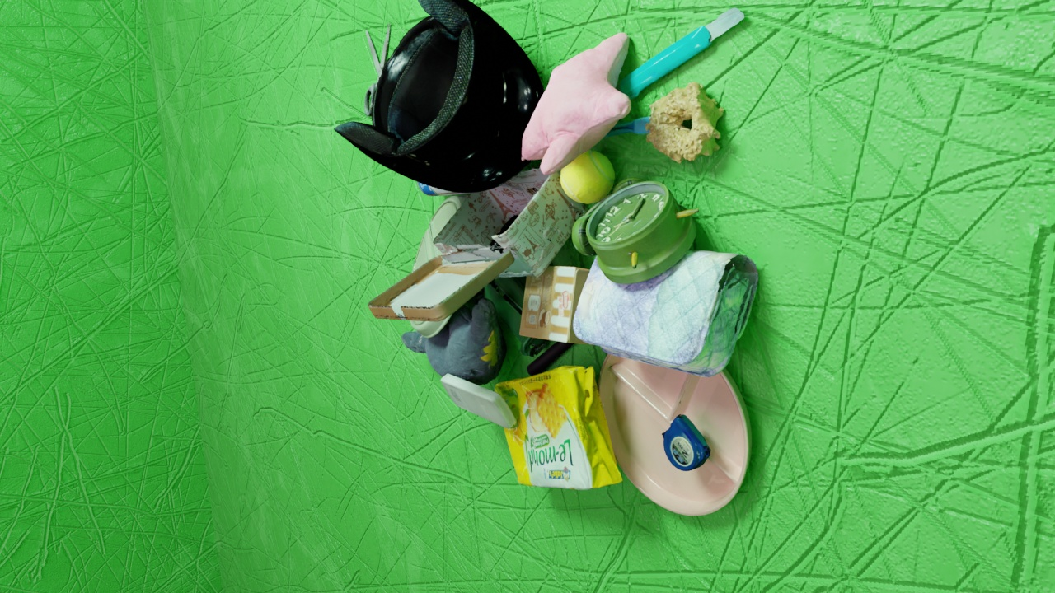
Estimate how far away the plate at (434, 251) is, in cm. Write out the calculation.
Edges: (445, 198), (430, 337)
Physical span across the view ≈ 21.6 cm
Span in the image = sqrt((445 - 430)^2 + (337 - 198)^2) = 140 px
Focal length ≈ 760 px
Distance = focal length * physical span / span in the image = 760 * 21.6 / 140 = 117.3 cm
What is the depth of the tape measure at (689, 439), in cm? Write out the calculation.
Edges: (671, 422), (704, 463)
Physical span across the view ≈ 6.0 cm
Span in the image = sqrt((704 - 671)^2 + (463 - 422)^2) = 53 px
Distance = focal length * physical span / span in the image = 760 * 6.0 / 53 = 86.0 cm
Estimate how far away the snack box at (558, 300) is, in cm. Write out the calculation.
Edges: (555, 266), (555, 342)
Physical span across the view ≈ 9.7 cm
Span in the image = 342 - 266 = 76 px
Distance = focal length * physical span / span in the image = 760 * 9.7 / 76 = 97.0 cm
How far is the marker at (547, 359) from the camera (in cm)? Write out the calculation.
Edges: (529, 375), (566, 342)
Physical span across the view ≈ 7.0 cm
Span in the image = sqrt((566 - 529)^2 + (375 - 342)^2) = 50 px
Distance = focal length * physical span / span in the image = 760 * 7.0 / 50 = 106.4 cm
